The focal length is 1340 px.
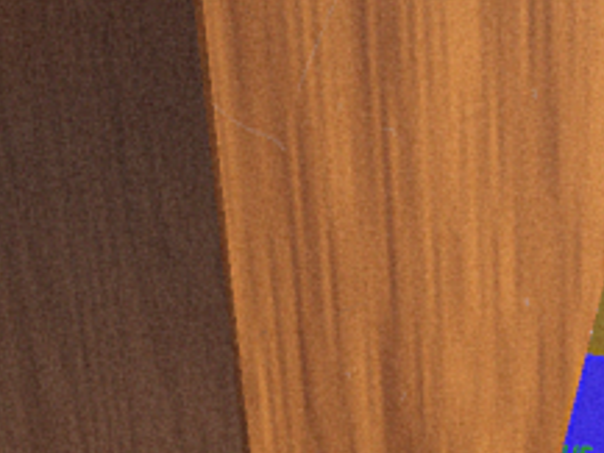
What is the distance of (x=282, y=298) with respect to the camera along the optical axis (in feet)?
1.00

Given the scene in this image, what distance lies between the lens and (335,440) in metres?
0.32

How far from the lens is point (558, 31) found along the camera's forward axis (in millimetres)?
282

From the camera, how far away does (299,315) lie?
1.007 ft

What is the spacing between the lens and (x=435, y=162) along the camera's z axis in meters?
0.29
